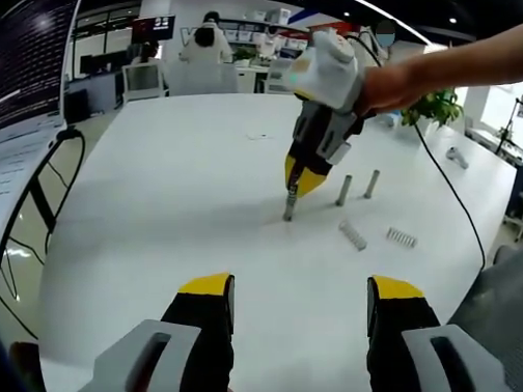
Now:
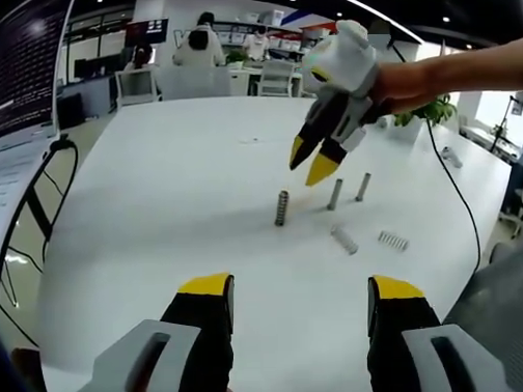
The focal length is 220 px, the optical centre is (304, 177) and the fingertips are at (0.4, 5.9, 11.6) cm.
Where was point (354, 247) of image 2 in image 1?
[362, 242]
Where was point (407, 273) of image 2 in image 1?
[411, 272]
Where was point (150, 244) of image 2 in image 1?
[155, 238]
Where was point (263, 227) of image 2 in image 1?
[269, 222]
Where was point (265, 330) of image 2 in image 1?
[268, 326]
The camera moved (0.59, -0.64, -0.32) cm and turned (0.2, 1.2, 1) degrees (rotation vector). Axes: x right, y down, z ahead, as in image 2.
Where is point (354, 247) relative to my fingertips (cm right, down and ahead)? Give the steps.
Match in image 1: (362, 242)
Lens distortion: small
Corrected for the turn = (362, 242) rotated by (-0.2, -1.2, -1) degrees = (358, 242)
Disparity in y = 242 − 247 = -5 px, too small to triangulate
Depth by eye ≈ 30.7 cm
Right of the camera ≈ 7.3 cm
Down from the camera ≈ 10.3 cm
From the fingertips = (right, down, depth) − fingertips = (7.3, 10.3, 30.7) − (0.4, 5.9, 11.6) = (6.9, 4.4, 19.1) cm
Between the fingers? no
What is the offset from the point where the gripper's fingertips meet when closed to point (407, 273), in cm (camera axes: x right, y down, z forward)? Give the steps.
Match in image 1: (411, 272)
Lens distortion: too large to triangulate
Depth by eye ≈ 27.6 cm
Right of the camera ≈ 15.1 cm
Down from the camera ≈ 14.2 cm
From the fingertips = (right, down, depth) − fingertips = (15.1, 14.2, 27.6) − (0.4, 5.9, 11.6) = (14.7, 8.3, 16.0) cm
Between the fingers? no
